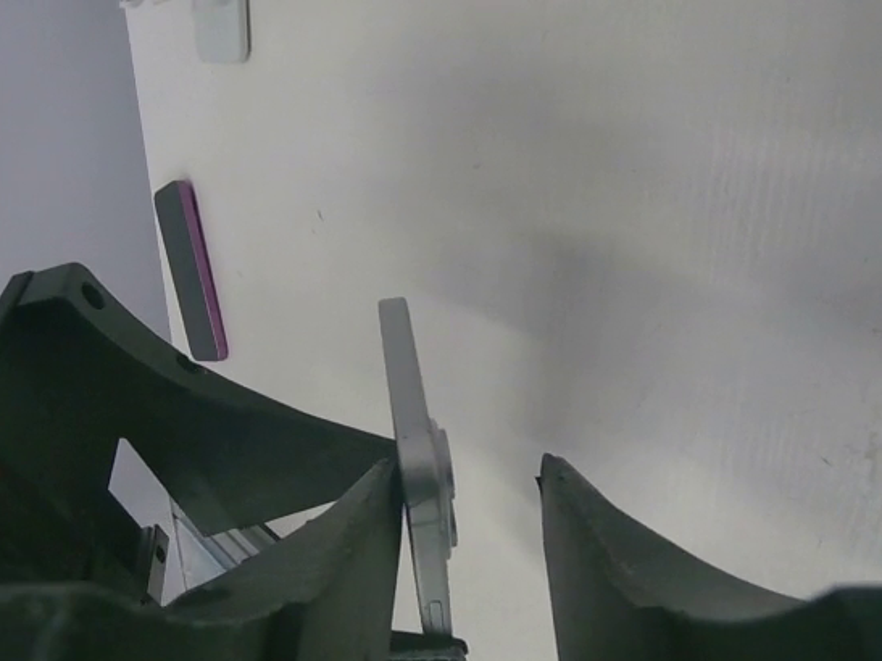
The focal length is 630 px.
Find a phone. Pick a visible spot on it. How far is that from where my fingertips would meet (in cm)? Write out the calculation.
Where the fingertips would meet: pixel (471, 470), depth ≈ 14.9 cm
Phone: pixel (176, 200), depth ≈ 49.7 cm
Ahead = object depth − fingertip depth = 49.7 − 14.9 = 34.8 cm
Right of the fingertips ≈ -23.8 cm
Down from the fingertips ≈ -17.3 cm
Straight-line distance = √(ahead² + right² + down²) = √(34.8² + (-23.8)² + (-17.3)²) = 45.6 cm
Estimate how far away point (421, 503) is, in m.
0.132
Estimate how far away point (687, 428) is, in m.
0.227
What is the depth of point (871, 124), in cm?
16.6
